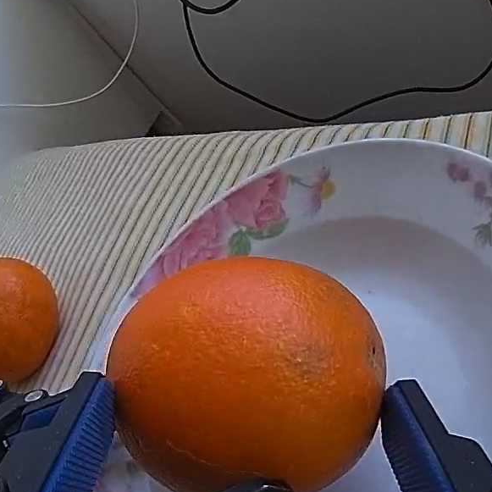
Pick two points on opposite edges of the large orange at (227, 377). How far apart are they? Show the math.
Actual size ≈ 6.2 cm
Edges: (111, 380), (384, 374)
Size in pixels = √((384 − 111)² + (380 − 374)²) = 273 px
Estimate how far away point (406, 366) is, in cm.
15.1
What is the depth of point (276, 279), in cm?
11.6
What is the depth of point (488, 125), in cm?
18.4
